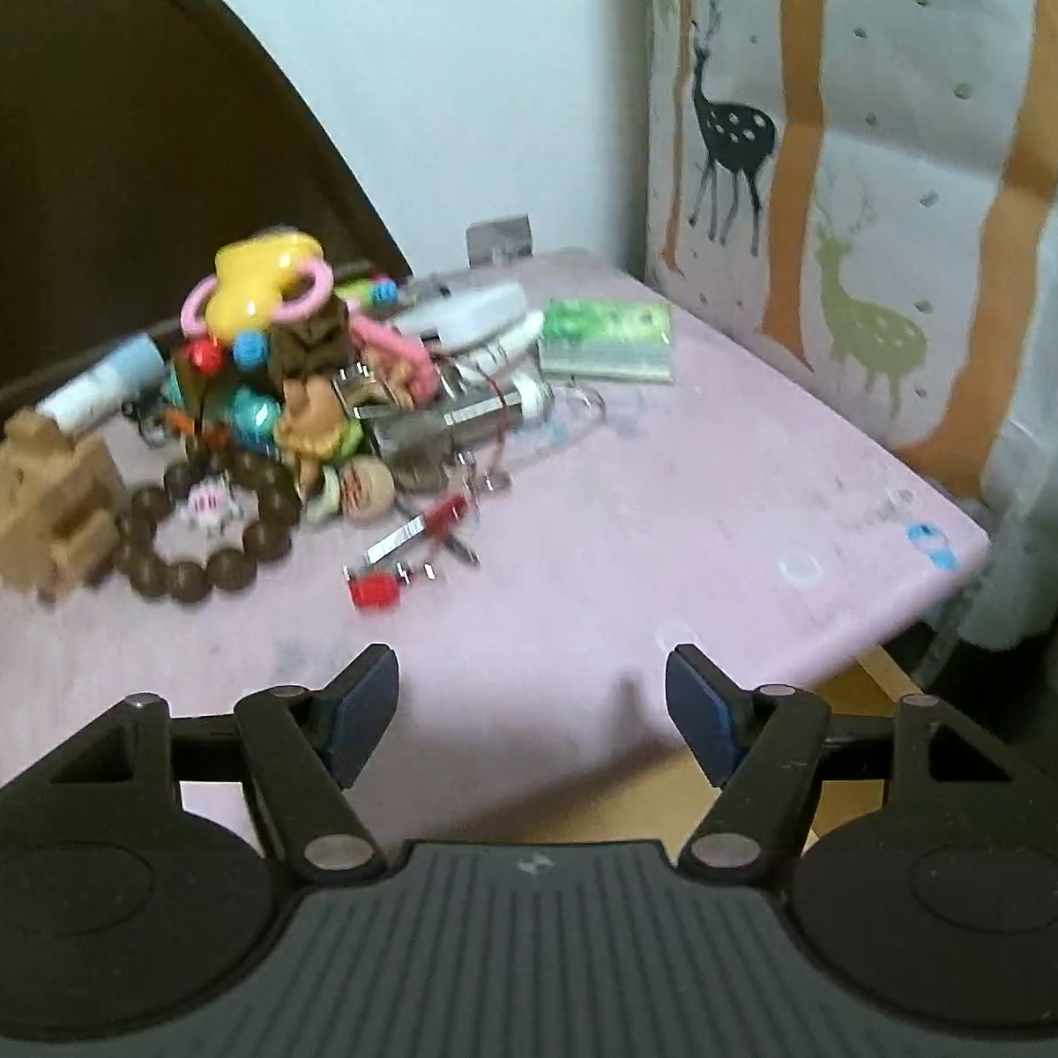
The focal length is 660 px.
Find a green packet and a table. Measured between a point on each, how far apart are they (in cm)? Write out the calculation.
Green packet: at (607, 340), depth ≈ 34.1 cm
Table: at (716, 530), depth ≈ 25.8 cm
Difference in the image plane ≈ 10.2 cm
Depth difference = 34.1 - 25.8 = 8.3 cm
Straight-line distance = sqrt(difference in the image plane^2 + depth difference^2) = sqrt(10.2^2 + 8.3^2) = 13.2 cm
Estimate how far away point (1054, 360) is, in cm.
20.9
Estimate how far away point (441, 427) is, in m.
0.285
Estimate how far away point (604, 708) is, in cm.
20.1
